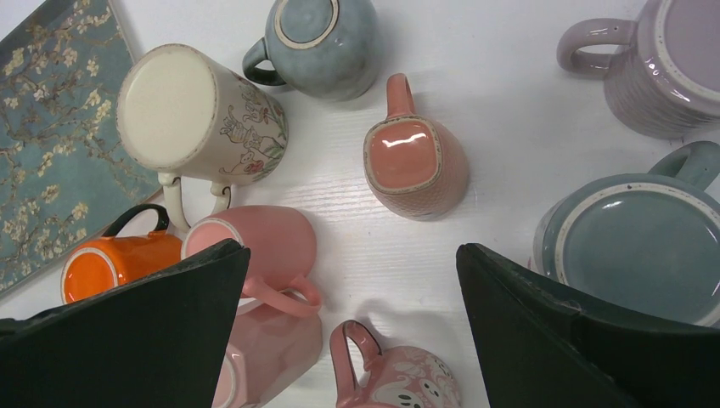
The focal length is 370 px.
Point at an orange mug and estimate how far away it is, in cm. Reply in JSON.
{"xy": [111, 261], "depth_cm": 32.2}
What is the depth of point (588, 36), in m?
0.242
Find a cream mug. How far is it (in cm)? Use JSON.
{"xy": [201, 123], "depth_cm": 27.2}
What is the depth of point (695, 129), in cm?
26.9
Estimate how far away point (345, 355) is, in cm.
27.0
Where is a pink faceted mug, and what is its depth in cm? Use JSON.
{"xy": [413, 155], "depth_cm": 23.1}
